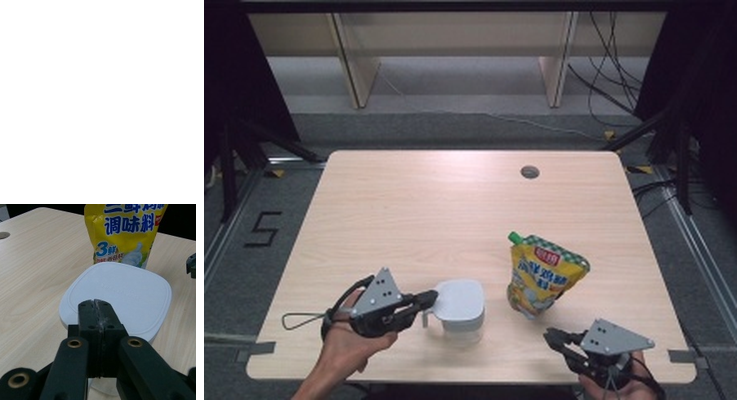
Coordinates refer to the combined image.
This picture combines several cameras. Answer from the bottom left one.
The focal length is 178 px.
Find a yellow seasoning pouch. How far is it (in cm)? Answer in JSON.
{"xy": [124, 232], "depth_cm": 23.1}
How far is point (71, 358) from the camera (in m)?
0.06
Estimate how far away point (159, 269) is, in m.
0.36
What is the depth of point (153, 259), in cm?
38.3
